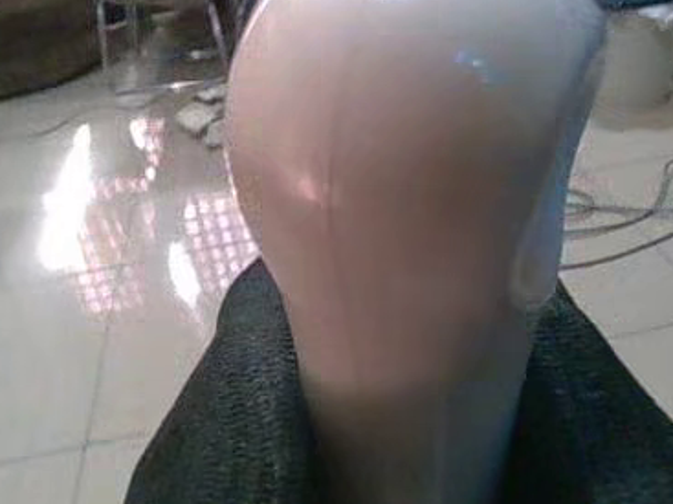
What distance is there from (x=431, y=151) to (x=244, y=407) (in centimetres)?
2.7

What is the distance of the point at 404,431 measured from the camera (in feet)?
0.20

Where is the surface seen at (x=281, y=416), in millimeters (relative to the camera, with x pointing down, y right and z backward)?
(14, -5, -63)

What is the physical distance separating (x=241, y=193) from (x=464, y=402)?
0.98 inches

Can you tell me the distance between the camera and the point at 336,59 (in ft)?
0.21

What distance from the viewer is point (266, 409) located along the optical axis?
64mm

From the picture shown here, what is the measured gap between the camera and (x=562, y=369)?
0.238ft

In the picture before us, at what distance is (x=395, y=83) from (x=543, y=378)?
0.03 meters

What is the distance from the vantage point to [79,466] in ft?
3.52

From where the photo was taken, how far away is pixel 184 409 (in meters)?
0.07

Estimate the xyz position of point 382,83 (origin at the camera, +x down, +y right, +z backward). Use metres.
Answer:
(-0.015, 0.004, -0.064)

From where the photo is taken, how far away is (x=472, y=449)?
0.07m

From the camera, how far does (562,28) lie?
0.07 meters

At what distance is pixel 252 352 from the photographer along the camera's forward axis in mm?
69

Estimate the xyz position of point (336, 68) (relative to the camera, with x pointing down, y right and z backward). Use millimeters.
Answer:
(-16, 0, -66)
